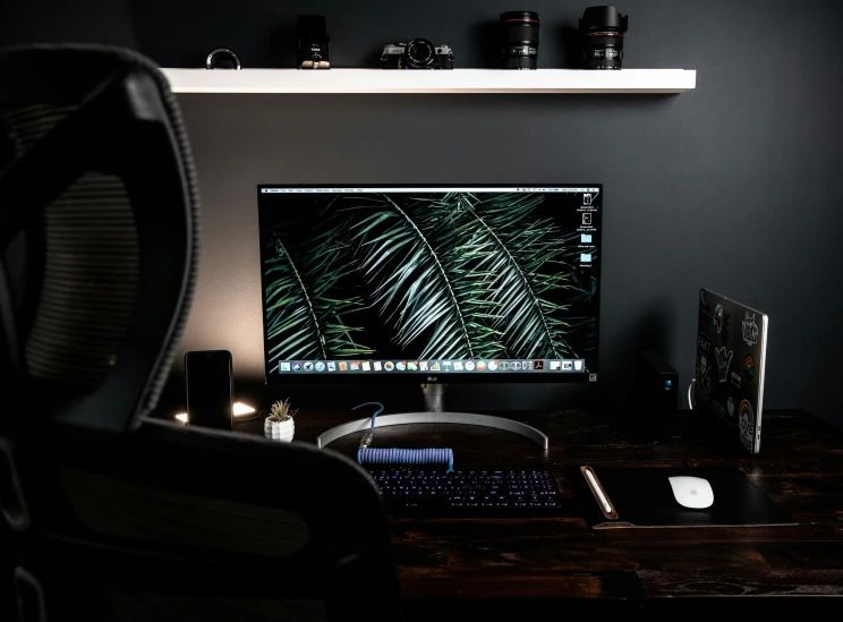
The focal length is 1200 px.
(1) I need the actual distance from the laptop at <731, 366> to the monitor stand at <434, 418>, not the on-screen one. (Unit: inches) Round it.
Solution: 21
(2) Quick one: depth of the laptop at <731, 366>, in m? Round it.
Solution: 2.07
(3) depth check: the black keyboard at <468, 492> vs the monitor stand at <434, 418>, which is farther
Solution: monitor stand
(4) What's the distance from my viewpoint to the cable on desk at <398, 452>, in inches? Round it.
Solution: 79
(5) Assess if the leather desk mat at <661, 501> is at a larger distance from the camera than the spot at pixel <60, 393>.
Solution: yes
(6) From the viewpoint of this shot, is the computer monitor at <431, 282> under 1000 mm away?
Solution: no
